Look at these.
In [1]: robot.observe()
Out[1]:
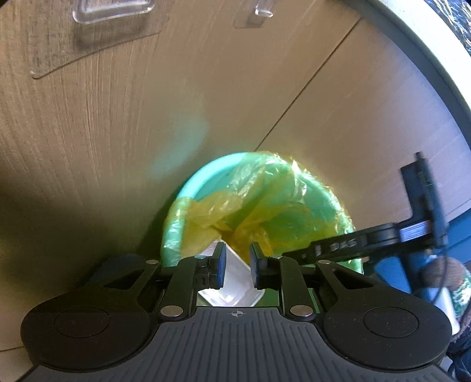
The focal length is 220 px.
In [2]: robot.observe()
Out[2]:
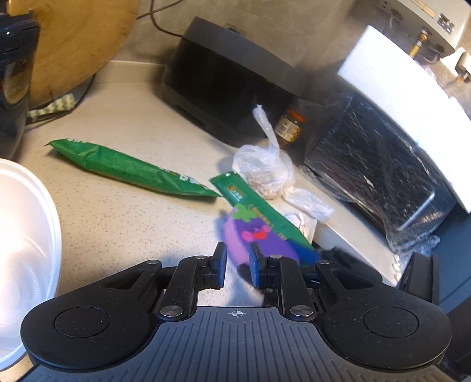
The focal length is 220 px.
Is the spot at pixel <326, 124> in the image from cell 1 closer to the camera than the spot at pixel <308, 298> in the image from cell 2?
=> no
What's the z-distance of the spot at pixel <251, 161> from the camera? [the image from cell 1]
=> 34.3 centimeters
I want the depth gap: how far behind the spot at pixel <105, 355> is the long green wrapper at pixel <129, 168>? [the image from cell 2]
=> 20.3 centimeters
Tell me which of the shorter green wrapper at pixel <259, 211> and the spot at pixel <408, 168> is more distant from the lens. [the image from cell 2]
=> the spot at pixel <408, 168>
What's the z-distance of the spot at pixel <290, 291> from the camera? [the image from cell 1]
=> 7.1 centimeters
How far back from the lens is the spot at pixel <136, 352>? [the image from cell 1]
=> 4.2 centimeters
